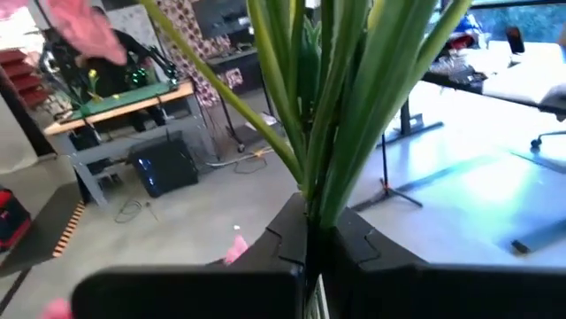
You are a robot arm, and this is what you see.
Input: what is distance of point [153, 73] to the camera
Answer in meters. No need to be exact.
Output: 2.8
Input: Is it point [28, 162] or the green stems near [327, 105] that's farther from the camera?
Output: point [28, 162]
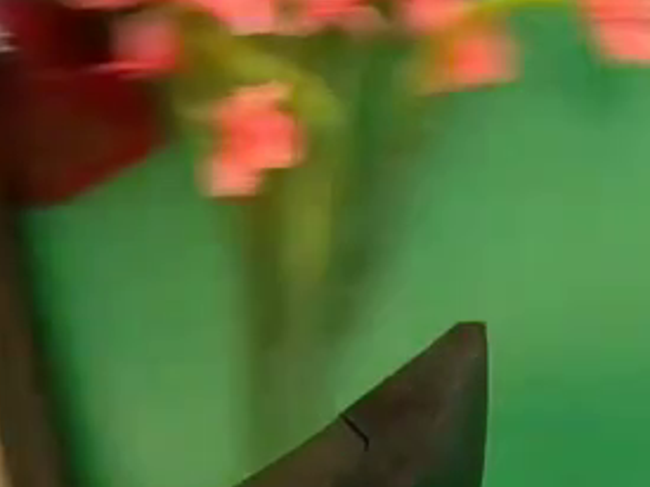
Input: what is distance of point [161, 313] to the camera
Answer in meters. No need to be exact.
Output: 0.3
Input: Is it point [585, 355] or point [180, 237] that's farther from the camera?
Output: point [180, 237]
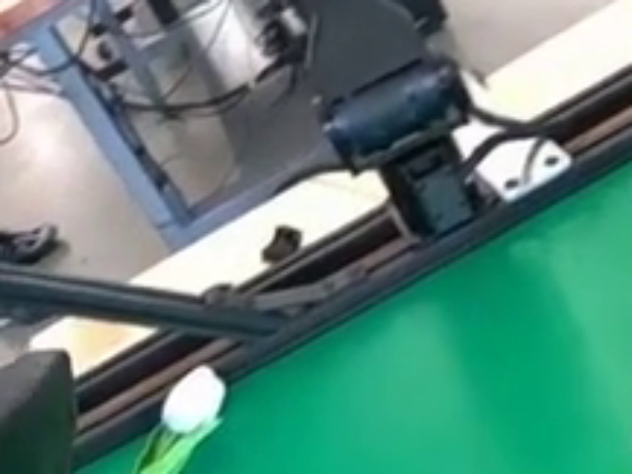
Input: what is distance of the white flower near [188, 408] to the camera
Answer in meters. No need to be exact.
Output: 0.6
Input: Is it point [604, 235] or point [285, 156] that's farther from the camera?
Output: point [285, 156]
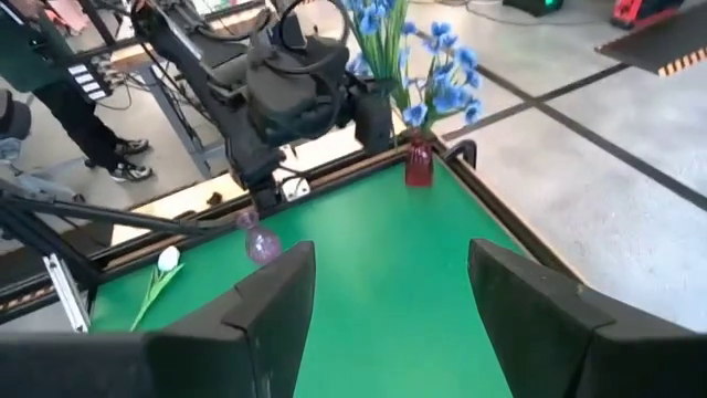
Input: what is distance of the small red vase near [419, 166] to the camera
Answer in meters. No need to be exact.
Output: 0.7
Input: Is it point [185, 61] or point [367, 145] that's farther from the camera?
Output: point [185, 61]
